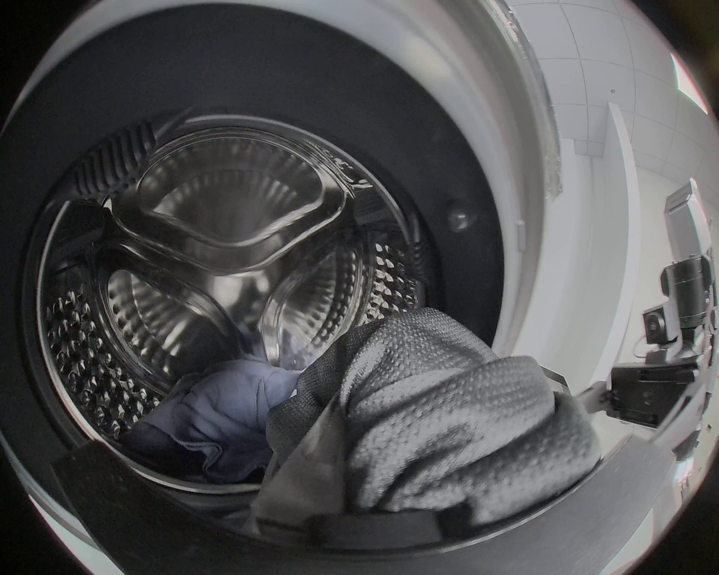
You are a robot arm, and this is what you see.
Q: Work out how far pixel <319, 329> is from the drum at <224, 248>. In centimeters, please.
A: Looks like 24.8 cm.
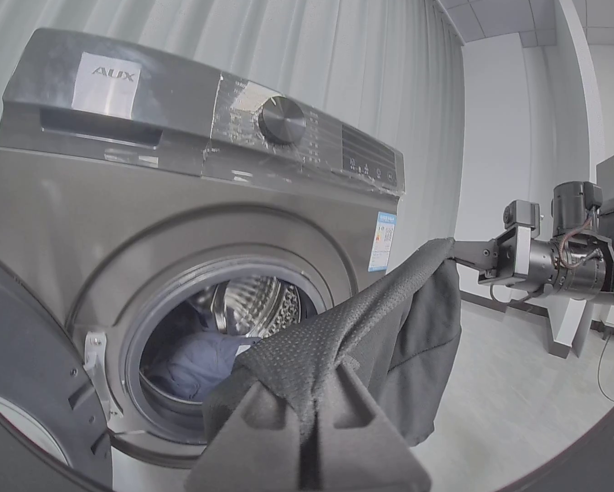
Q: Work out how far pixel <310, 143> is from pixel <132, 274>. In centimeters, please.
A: Looks like 26.5 cm.
